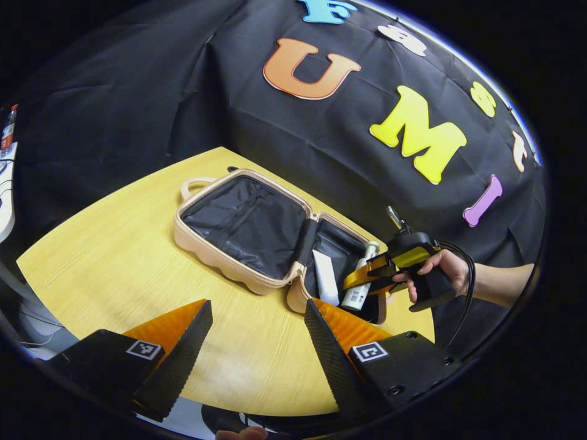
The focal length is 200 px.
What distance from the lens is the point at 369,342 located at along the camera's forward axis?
0.080 meters

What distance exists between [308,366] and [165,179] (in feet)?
1.737

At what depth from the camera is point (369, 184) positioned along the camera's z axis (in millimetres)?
660

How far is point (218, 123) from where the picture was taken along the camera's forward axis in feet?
1.986

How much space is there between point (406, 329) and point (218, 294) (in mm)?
568

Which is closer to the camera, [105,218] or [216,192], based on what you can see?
[105,218]

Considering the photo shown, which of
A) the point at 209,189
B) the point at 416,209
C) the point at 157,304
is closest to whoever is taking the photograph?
the point at 157,304

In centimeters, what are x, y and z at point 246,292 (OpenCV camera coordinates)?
(-7.7, 14.1, 30.2)

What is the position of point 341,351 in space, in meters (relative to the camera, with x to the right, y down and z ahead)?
(0.028, 0.075, 0.075)

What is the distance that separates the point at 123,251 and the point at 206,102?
2.174 ft

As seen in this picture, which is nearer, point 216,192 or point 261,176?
point 216,192

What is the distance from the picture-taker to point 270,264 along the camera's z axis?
30.7 centimetres

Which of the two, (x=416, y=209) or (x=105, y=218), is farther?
(x=416, y=209)

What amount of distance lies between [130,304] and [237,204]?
285 mm

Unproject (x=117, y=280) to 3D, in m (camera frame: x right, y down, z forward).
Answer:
(-0.241, 0.097, 0.173)

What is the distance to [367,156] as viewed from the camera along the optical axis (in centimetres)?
60.6

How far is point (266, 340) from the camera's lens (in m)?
0.252

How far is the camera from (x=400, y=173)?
0.613 m

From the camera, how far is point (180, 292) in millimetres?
230

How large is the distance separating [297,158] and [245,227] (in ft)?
1.385

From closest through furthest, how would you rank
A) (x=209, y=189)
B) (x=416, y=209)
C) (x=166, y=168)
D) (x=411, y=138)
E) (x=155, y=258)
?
1. (x=155, y=258)
2. (x=209, y=189)
3. (x=166, y=168)
4. (x=411, y=138)
5. (x=416, y=209)

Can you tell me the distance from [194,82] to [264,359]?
91.9cm

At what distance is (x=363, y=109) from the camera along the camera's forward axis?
52.0cm
